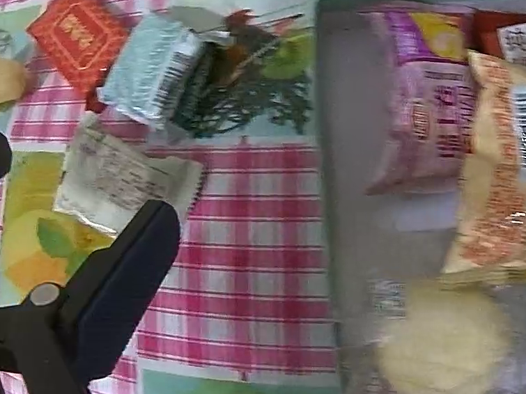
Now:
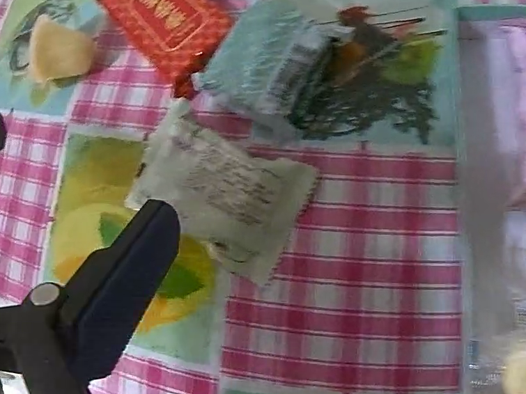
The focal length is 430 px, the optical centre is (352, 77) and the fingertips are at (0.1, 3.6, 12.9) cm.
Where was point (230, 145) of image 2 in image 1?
[129, 149]
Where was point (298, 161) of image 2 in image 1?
[187, 159]
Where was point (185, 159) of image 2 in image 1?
[92, 163]
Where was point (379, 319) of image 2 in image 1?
[265, 302]
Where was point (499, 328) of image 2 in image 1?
[358, 310]
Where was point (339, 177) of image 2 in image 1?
[224, 171]
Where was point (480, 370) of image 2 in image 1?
[345, 351]
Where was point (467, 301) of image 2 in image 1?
[329, 283]
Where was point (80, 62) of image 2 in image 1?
[14, 88]
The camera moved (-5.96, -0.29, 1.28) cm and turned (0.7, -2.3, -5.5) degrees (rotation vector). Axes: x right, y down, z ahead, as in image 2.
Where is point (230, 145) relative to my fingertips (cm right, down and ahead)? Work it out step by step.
Match in image 1: (129, 149)
Lens distortion: too large to triangulate
Estimated depth ≈ 20.4 cm
Right of the camera ≈ -6.0 cm
Down from the camera ≈ 3.4 cm
From the fingertips = (right, down, depth) − fingertips = (-6.0, 3.4, 20.4) − (0.1, 3.6, 12.9) = (-6.1, -0.2, 7.5) cm
Would the fingertips close on that exact spot? no
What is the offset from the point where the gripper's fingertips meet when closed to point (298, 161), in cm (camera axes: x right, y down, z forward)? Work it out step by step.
Match in image 1: (187, 159)
Lens distortion: too large to triangulate
Estimated depth ≈ 21.0 cm
Right of the camera = (x − centre x) × depth ÷ focal length = (298 − 352) × 21.0 ÷ 430 = -2.6 cm
Down from the camera = (y − centre y) × depth ÷ focal length = (161 − 77) × 21.0 ÷ 430 = 4.1 cm
From the fingertips = (right, down, depth) − fingertips = (-2.6, 4.1, 21.0) − (0.1, 3.6, 12.9) = (-2.7, 0.5, 8.1) cm
Would the fingertips close on that exact spot? no
